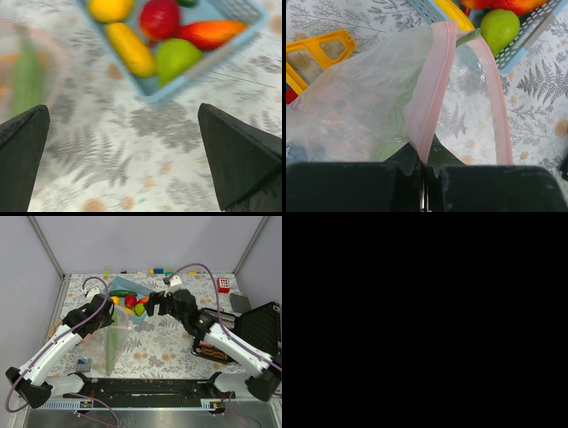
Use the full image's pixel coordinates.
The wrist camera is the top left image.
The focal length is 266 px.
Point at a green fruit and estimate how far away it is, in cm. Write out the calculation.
Position in the image: (176, 56)
Edges: (156, 69), (192, 44)
Span in the image = sqrt((192 - 156)^2 + (69 - 44)^2) = 44 px
Actual span: about 6.5 cm
Distance from the camera = focal length * actual span / span in the image = 266 * 6.5 / 44 = 39.3 cm
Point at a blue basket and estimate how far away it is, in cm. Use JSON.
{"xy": [242, 7], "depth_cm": 39.6}
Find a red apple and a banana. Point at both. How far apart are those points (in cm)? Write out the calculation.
Red apple: pixel (160, 18), depth: about 42.3 cm
Banana: pixel (131, 50), depth: about 43.8 cm
Difference in the image plane: about 6.8 cm
Depth difference = 43.8 - 42.3 = 1.5 cm
Distance = sqrt(difference in the image plane^2 + depth difference^2) = sqrt(6.8^2 + 1.5^2) = 7.0 cm
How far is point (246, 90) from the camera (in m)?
0.412
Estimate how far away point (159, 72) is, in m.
0.411
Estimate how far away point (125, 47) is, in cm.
44.4
